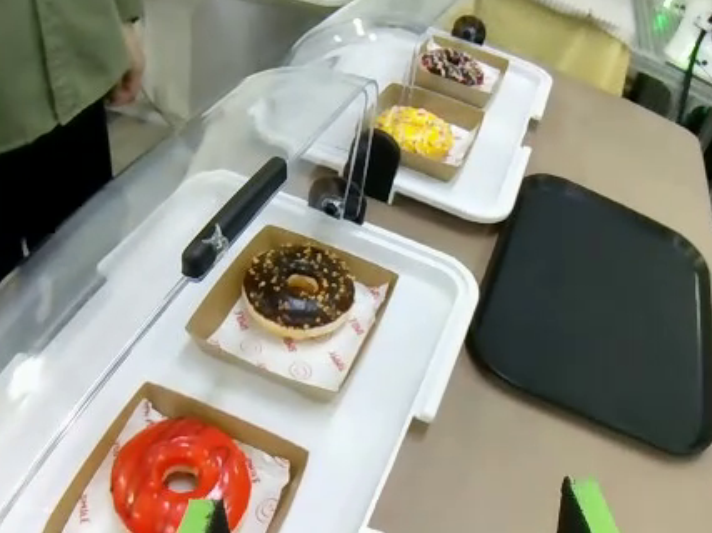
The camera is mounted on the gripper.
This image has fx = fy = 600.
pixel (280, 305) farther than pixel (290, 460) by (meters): 0.09
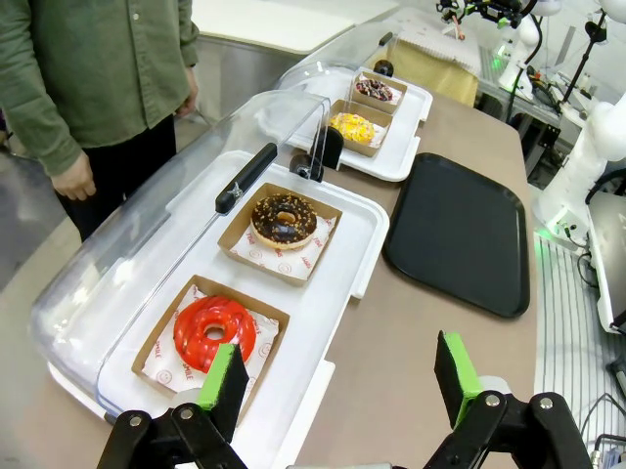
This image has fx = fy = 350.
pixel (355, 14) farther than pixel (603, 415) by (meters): 0.98
